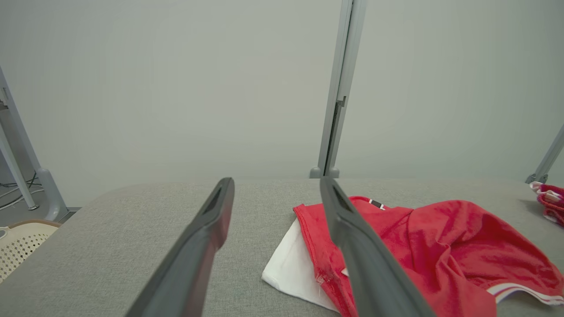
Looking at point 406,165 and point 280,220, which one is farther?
point 406,165

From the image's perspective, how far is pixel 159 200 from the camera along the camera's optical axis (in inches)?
15.03

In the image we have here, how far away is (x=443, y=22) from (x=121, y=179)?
1176 millimetres

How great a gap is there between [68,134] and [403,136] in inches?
44.96

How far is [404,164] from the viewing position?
86.1 centimetres

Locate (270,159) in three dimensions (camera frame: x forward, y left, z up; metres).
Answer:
(0.786, 0.043, 0.031)

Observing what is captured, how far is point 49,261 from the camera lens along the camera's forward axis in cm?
25.8

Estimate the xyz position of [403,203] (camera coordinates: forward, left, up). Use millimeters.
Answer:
(403, -227, -66)

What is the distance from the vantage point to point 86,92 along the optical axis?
609mm

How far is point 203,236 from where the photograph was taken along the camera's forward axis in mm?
74

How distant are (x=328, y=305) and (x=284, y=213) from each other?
157 millimetres

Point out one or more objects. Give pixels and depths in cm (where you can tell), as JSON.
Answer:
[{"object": "pale perforated basket", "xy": [22, 241]}, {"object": "garment", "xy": [440, 246], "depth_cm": 22.6}]

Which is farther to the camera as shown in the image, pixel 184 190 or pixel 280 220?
pixel 184 190

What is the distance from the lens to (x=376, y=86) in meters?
0.711

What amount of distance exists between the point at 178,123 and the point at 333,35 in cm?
54.7

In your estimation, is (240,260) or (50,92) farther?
(50,92)

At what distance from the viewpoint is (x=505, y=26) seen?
2.143 ft

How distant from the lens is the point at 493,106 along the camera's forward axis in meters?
0.777
